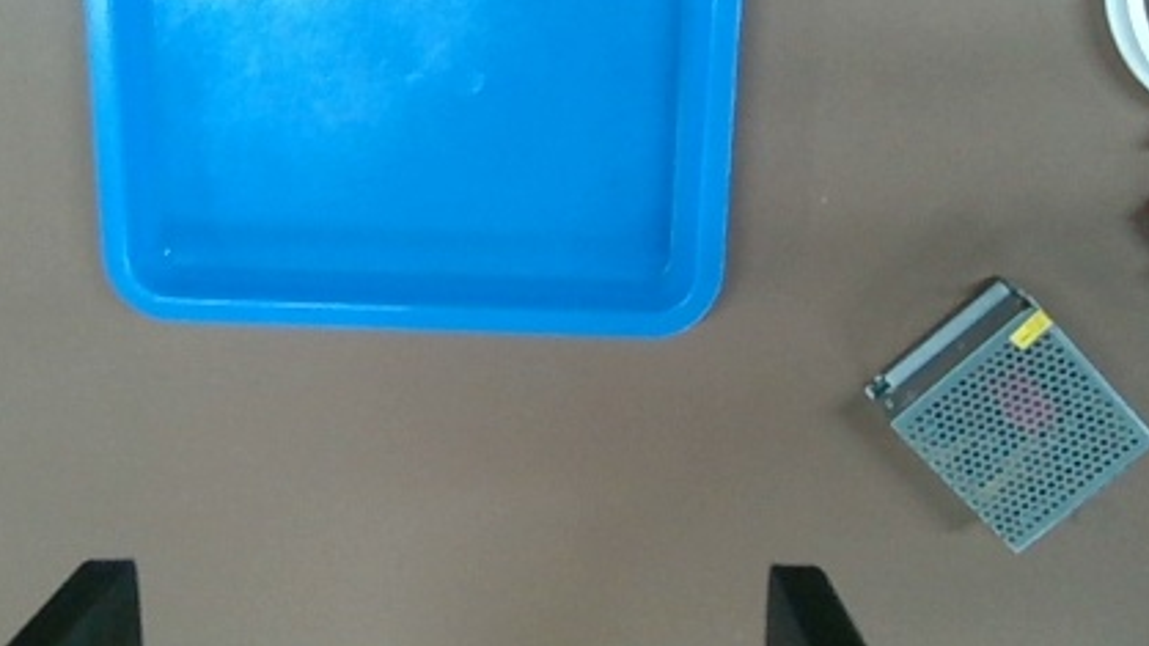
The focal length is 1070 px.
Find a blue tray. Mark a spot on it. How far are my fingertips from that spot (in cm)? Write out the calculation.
Where the fingertips would meet: at (453, 623), depth ≈ 16.4 cm
Blue tray: at (416, 56), depth ≈ 57.3 cm
Ahead = object depth − fingertip depth = 57.3 − 16.4 = 40.9 cm
Right of the fingertips ≈ -4.5 cm
Down from the fingertips ≈ -15.1 cm
Distance = √(ahead² + right² + down²) = √(40.9² + (-4.5)² + (-15.1)²) = 43.8 cm
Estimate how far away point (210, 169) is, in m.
0.59
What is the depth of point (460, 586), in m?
0.65
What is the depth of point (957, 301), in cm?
59.7
